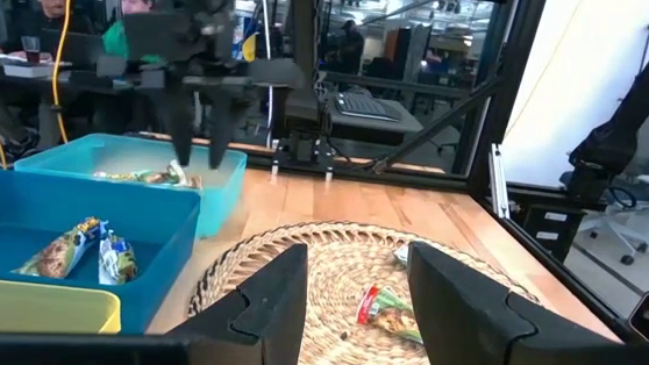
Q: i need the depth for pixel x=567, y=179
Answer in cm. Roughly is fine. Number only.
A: 83
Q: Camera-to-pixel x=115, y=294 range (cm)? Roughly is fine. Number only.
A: 27
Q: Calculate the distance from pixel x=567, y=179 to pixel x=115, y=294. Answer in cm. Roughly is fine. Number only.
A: 88
